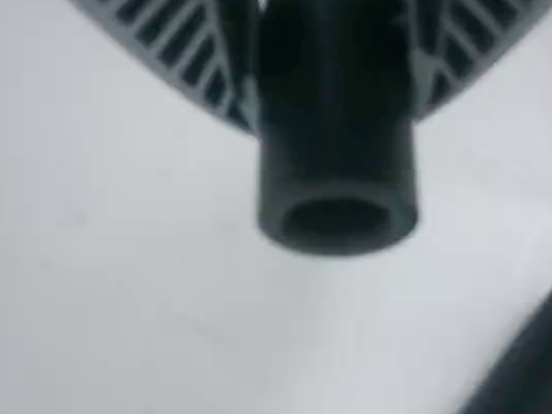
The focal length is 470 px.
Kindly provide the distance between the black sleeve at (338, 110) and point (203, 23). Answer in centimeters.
approx 2.6 cm
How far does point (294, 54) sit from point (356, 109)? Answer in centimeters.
Close to 1.6 cm.
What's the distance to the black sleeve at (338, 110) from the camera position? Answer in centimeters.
Somewhere near 7.7 cm.
